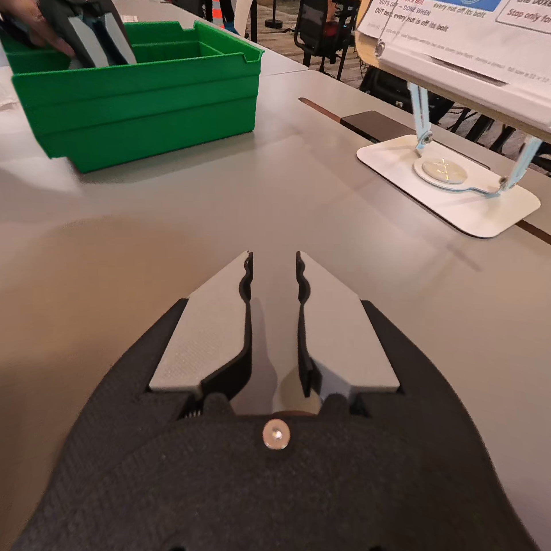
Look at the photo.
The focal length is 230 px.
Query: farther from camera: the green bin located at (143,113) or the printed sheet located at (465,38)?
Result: the green bin
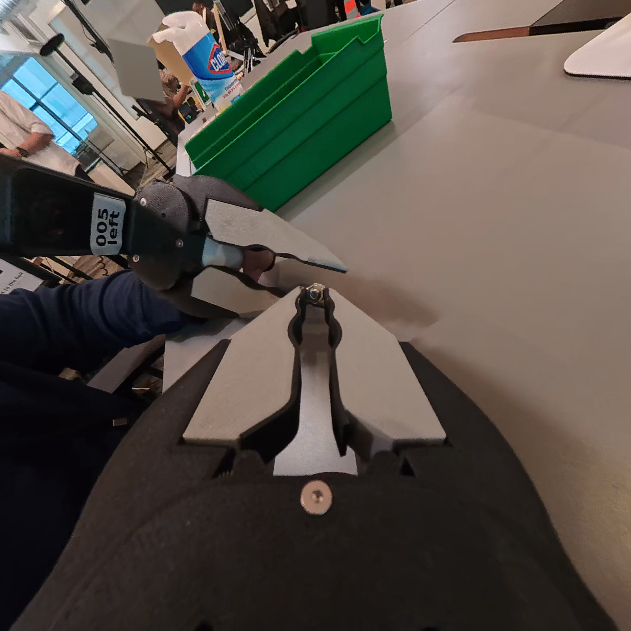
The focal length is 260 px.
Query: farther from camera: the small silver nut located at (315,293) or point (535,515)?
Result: the small silver nut located at (315,293)
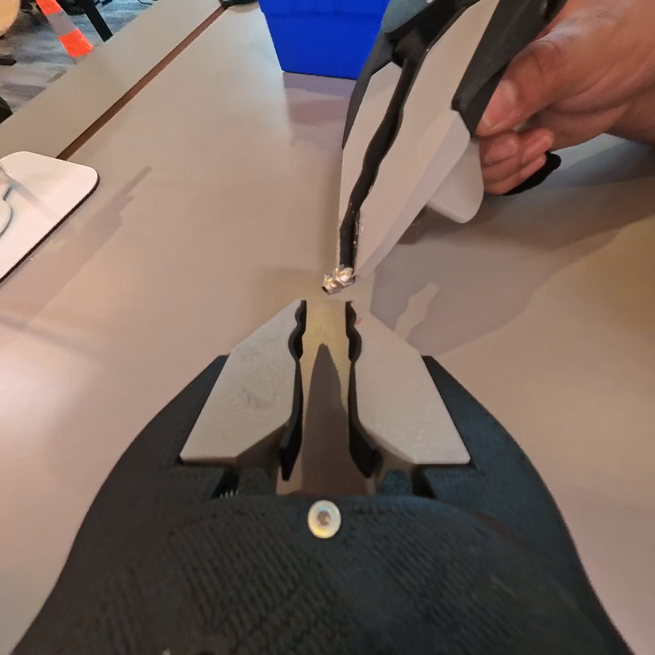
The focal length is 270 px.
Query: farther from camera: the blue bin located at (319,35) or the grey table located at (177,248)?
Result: the blue bin
